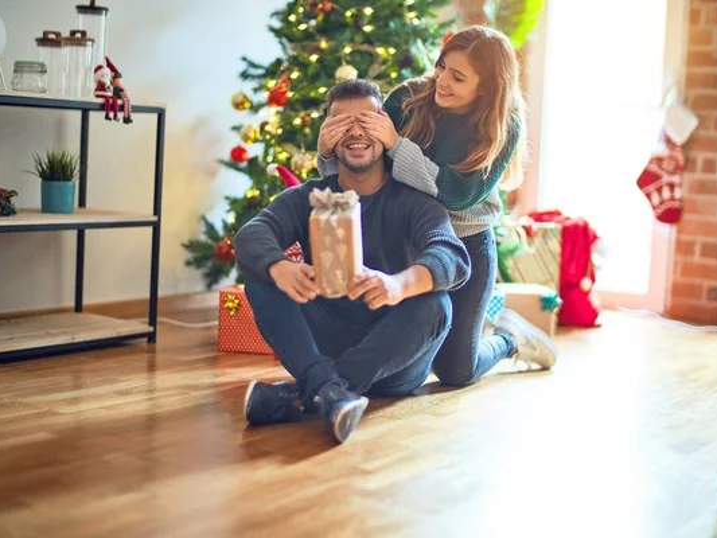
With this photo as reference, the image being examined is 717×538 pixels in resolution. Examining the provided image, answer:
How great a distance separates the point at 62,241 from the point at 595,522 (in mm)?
2507

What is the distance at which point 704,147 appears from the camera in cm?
450

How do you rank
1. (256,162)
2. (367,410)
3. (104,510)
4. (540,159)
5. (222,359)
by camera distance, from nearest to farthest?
(104,510)
(367,410)
(222,359)
(256,162)
(540,159)

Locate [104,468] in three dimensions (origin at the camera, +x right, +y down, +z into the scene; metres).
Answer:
(-0.49, 0.39, 2.19)

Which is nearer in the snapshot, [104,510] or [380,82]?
[104,510]

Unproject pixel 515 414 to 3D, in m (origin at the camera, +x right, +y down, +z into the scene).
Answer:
(0.39, 0.36, 2.80)

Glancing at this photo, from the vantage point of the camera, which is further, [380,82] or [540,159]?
[540,159]

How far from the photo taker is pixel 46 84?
3425mm

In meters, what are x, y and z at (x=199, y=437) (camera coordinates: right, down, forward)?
(-0.35, 0.37, 2.45)

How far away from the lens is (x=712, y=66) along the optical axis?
446cm

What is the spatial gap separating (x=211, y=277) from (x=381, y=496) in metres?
2.56

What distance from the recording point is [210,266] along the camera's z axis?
4.53 meters

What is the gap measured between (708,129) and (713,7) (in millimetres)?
477

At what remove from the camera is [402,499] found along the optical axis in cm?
207

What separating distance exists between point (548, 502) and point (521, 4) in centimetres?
271

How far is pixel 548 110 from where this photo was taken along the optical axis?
193 inches

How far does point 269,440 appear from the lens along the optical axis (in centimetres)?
244

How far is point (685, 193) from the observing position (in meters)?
4.55

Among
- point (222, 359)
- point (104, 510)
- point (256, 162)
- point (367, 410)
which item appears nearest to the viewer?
point (104, 510)

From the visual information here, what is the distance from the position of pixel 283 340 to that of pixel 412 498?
1.94ft

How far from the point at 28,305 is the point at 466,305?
1.68 meters

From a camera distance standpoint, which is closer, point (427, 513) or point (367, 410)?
point (427, 513)

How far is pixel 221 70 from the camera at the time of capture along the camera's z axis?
15.0 ft
